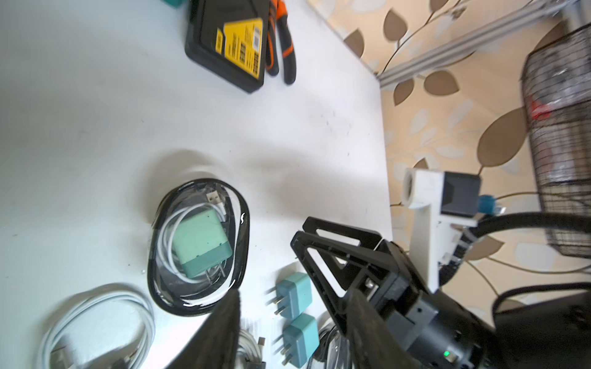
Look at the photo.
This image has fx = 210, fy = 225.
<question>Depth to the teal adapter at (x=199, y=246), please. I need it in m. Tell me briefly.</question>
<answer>The depth of the teal adapter at (x=199, y=246) is 0.179 meters.</answer>
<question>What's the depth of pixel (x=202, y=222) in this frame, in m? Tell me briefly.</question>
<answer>The z-distance from the camera to pixel (x=202, y=222) is 0.185 meters.</answer>
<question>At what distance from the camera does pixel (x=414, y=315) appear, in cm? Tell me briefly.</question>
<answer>Along the camera's viewing axis, pixel (x=414, y=315) is 15.3 centimeters out.</answer>
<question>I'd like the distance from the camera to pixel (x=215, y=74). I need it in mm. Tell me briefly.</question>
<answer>The camera sees pixel (x=215, y=74) at a depth of 238 millimeters.</answer>
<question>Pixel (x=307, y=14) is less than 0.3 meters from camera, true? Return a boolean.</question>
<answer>False</answer>
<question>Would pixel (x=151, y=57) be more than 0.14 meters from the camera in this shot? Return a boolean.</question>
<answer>True</answer>
